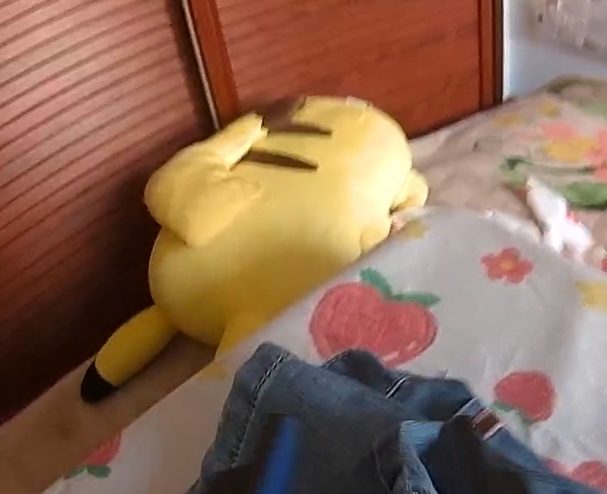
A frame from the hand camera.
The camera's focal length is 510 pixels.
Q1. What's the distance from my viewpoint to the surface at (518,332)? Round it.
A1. Maybe 37 cm.

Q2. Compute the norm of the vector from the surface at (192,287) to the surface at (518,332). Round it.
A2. Just about 36 cm.

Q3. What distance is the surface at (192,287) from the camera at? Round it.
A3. Around 58 cm.

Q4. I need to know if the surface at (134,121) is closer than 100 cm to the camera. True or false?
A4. true

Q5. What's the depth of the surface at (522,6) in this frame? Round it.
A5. Estimated at 188 cm.

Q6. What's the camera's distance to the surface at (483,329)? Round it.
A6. About 38 cm.

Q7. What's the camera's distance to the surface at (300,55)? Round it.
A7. Estimated at 80 cm.

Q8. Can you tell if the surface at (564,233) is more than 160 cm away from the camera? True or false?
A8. false

